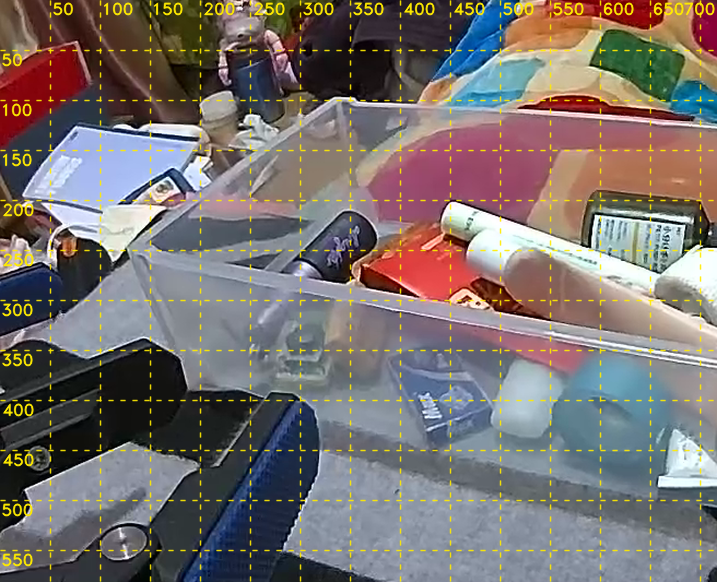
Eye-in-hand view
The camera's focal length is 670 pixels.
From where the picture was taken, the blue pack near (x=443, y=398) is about 22.6 centimeters away.
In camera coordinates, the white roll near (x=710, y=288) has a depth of 23.1 centimeters.
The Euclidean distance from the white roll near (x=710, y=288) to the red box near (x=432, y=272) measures 12.1 centimeters.
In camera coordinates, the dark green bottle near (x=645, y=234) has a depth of 27.3 centimeters.
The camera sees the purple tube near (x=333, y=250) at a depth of 33.6 centimeters.
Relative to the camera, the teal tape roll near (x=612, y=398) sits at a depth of 18.7 centimeters.
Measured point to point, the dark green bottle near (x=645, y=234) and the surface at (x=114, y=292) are 30.3 centimeters apart.
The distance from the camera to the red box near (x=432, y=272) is 30.0 centimeters.
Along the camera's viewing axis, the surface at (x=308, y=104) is 121.3 centimeters out.
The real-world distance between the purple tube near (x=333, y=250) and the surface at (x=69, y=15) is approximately 173.8 centimeters.
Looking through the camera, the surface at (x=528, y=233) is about 29.1 centimeters away.
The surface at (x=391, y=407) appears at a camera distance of 24.6 centimeters.
